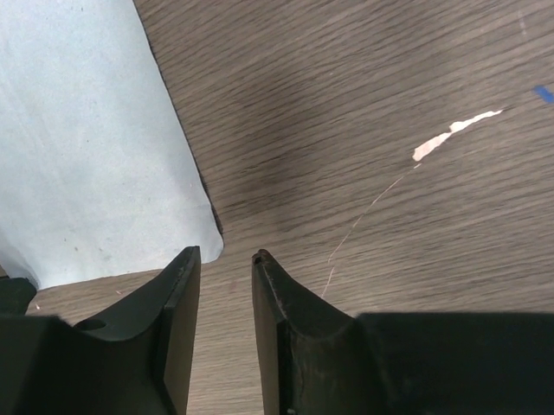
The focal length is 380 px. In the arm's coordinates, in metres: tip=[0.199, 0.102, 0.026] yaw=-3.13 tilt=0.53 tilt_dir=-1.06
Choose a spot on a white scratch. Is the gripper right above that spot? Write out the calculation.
White scratch: pixel (458, 125)
Spot straight below the gripper: (235, 236)
Gap right in the image ≈ 0.078 m
Gap up in the image ≈ 0.052 m
Image right, in the arm's axes = (cos(yaw), sin(yaw)) = (cos(-3.13), sin(-3.13)) = (-1.000, -0.012)
Image up, in the arm's axes = (-sin(yaw), cos(yaw)) = (0.012, -1.000)
Move = gap right * image right + gap up * image up = 0.078 * (-1.000, -0.012) + 0.052 * (0.012, -1.000) = (-0.077, -0.053) m
New position = tip + move = (0.199, 0.102) + (-0.077, -0.053) = (0.122, 0.049) m
Distance to move = sqrt((-0.077)^2 + (-0.053)^2) = 0.093 m
Lined up (within 0.02 m)? 0.093 >= 0.02, so no
